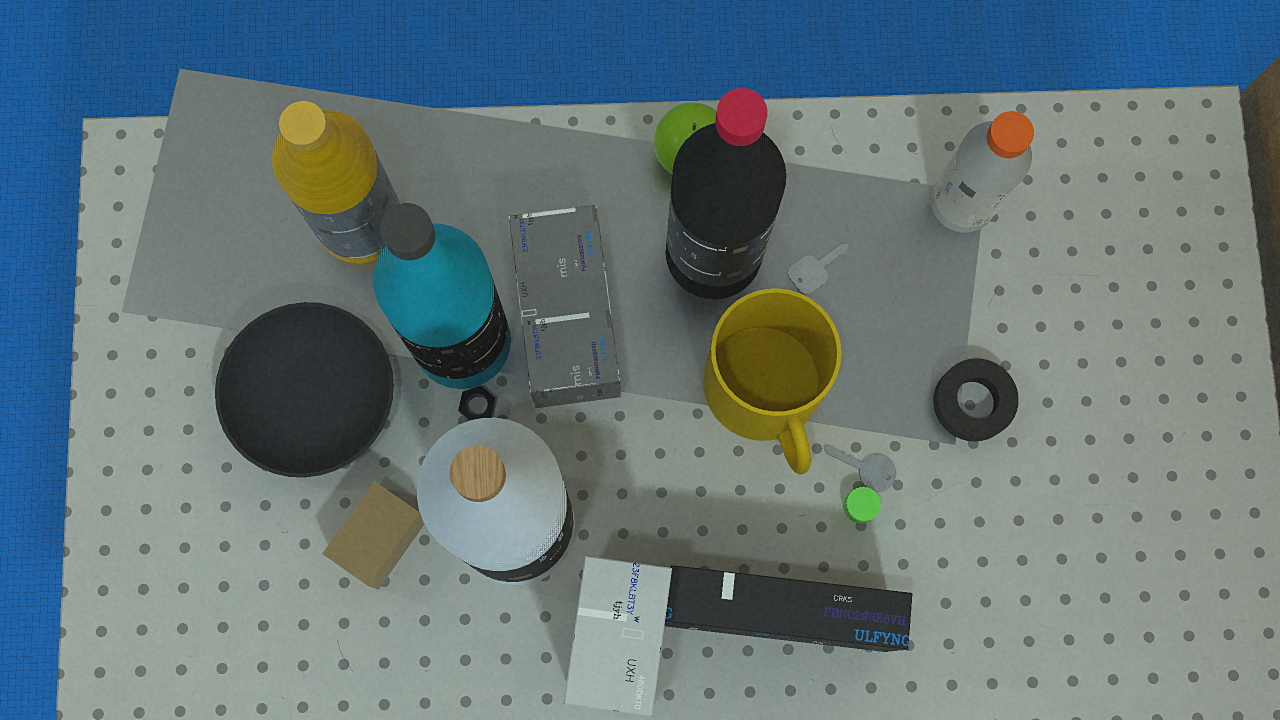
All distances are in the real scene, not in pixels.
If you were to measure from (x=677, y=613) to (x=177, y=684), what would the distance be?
382mm

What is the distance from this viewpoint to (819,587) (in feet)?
3.405

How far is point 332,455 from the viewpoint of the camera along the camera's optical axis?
3.727ft

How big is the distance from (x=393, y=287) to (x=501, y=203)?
25.6cm

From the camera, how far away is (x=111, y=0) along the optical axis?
6.827ft

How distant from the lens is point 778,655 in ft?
3.683

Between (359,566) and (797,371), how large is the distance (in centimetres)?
36.0

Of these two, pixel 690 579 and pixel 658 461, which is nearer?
pixel 690 579

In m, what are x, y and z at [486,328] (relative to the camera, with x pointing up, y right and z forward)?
(0.022, -0.105, 1.035)

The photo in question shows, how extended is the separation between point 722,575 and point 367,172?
0.370 m

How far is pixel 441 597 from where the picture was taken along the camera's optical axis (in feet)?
3.705

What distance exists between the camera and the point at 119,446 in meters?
1.151

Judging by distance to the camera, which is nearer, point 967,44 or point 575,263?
point 575,263

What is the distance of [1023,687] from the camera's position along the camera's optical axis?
1119mm

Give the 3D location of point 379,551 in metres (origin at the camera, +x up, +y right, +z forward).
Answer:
(-0.138, -0.188, 1.090)

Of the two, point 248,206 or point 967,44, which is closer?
point 248,206

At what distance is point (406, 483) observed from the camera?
3.762 feet
